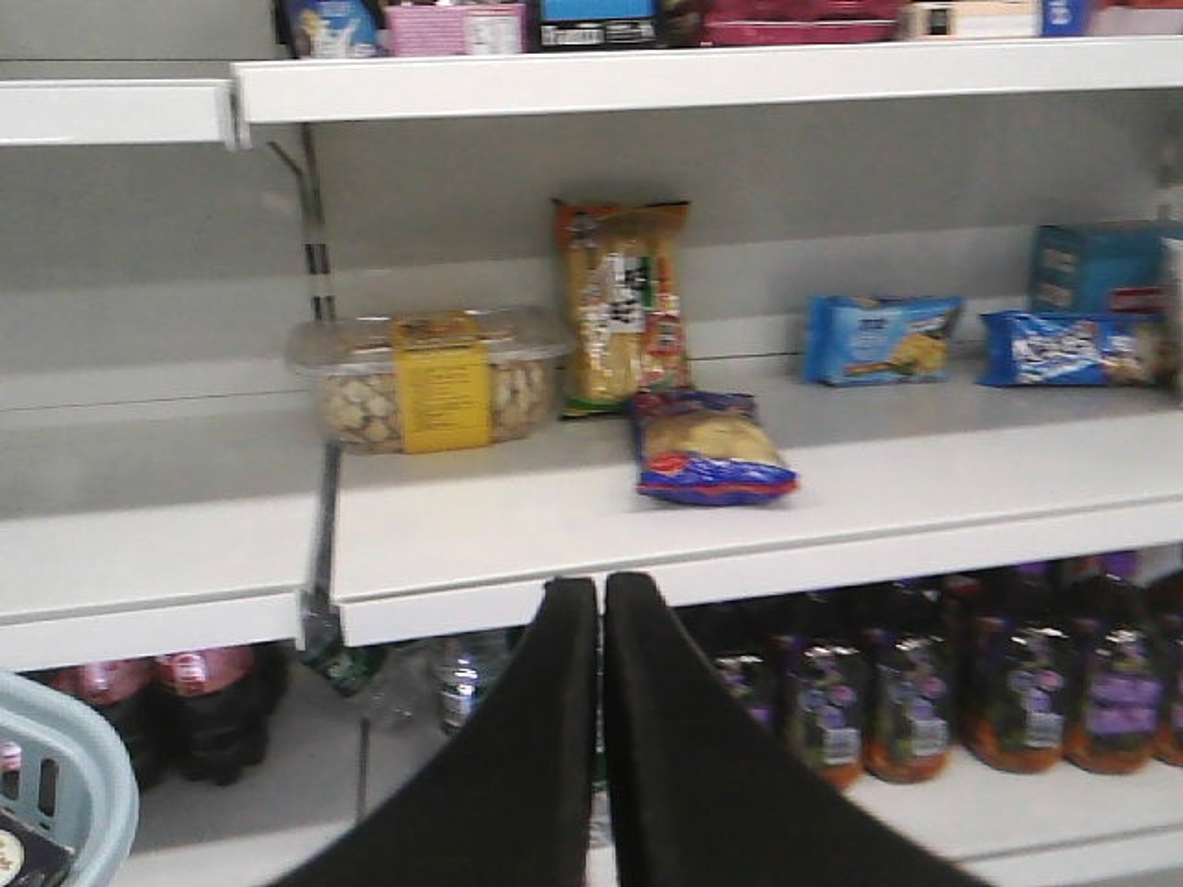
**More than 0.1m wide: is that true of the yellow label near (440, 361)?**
no

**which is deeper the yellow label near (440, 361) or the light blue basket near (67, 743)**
yellow label

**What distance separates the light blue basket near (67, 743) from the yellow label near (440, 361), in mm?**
411

